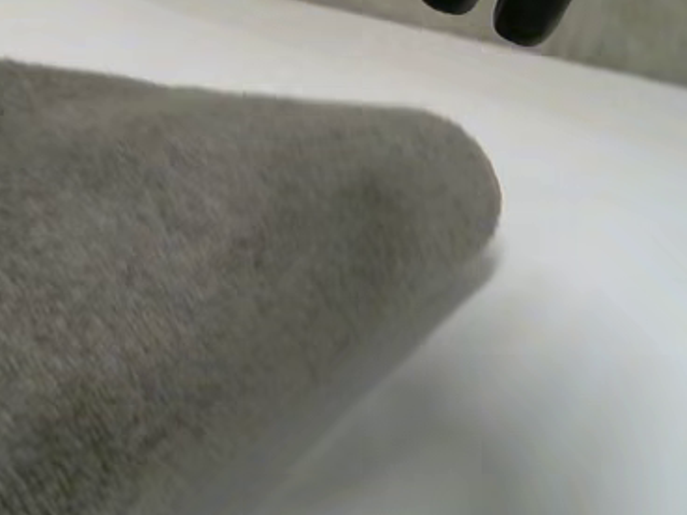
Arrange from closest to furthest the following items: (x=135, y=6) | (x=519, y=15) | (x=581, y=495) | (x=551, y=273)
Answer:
1. (x=519, y=15)
2. (x=581, y=495)
3. (x=551, y=273)
4. (x=135, y=6)

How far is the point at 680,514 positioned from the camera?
235 millimetres

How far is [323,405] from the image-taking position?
9.94 inches

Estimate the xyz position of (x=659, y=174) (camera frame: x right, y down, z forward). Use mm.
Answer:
(187, -51, 467)

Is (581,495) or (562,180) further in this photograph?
(562,180)

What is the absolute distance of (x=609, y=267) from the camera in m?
0.36

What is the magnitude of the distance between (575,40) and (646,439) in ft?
1.58

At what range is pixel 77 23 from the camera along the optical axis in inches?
24.71

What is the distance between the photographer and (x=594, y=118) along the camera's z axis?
54.5 cm

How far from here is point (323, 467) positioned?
230mm

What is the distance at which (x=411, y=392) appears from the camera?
265 millimetres

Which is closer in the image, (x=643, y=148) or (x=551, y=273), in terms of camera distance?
(x=551, y=273)

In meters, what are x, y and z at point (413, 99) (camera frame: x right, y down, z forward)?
(0.050, -0.115, 0.539)

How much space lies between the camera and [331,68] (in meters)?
0.59

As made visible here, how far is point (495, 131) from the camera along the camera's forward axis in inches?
19.80

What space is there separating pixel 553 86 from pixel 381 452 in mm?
436

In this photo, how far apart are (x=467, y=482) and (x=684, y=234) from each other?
0.23 metres

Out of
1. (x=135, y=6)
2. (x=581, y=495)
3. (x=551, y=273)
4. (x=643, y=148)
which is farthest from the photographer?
(x=135, y=6)

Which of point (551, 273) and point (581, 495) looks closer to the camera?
point (581, 495)

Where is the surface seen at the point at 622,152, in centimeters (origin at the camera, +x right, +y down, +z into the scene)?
(17.6, -6.8, 49.2)

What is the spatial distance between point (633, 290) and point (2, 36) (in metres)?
0.51

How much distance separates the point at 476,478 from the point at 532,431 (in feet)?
0.11

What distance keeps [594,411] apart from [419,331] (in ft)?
0.22
